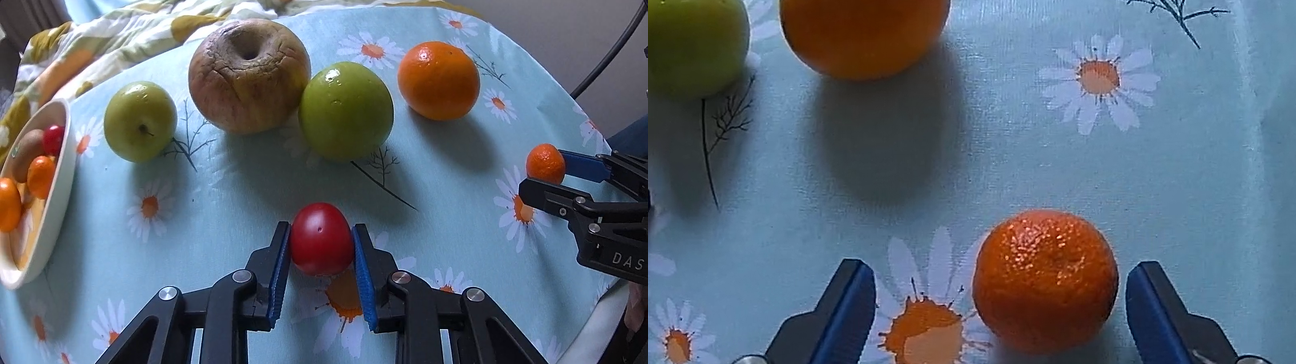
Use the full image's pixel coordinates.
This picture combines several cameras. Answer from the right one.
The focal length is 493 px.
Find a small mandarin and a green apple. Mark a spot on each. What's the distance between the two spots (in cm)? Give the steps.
Small mandarin: pixel (1046, 281), depth ≈ 10.8 cm
Green apple: pixel (688, 34), depth ≈ 14.5 cm
Offset across the image ≈ 13.9 cm
Depth offset = 14.5 - 10.8 = 3.7 cm
Total distance = √(offset across the image² + depth offset²) = √(13.9² + 3.7²) = 14.4 cm
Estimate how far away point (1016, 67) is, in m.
0.171
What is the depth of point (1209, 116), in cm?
15.5
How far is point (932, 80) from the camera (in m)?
0.172
